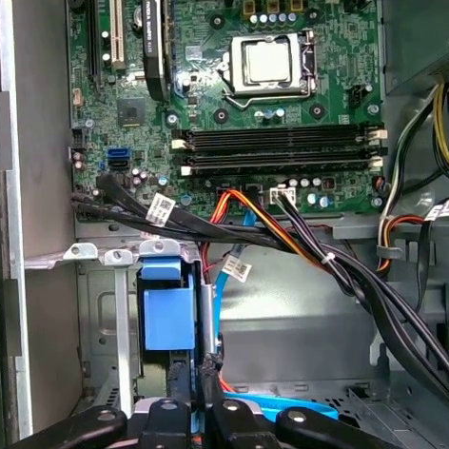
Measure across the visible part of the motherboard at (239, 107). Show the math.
Actual size ≈ 24.5 cm
Endpoints: (71, 107), (381, 107)
Size in the image = 381 − 71 = 310 px
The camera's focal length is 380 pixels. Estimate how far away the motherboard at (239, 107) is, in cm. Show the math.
Distance = focal length × actual size ÷ size in the image = 380 × 24.5 ÷ 310 = 30.0 cm
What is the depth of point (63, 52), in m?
0.29
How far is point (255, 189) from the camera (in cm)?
27.9
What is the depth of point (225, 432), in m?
0.10
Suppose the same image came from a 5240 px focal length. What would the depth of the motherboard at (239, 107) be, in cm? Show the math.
Distance = focal length × actual size ÷ size in the image = 5240 × 24.5 ÷ 310 = 414.1 cm
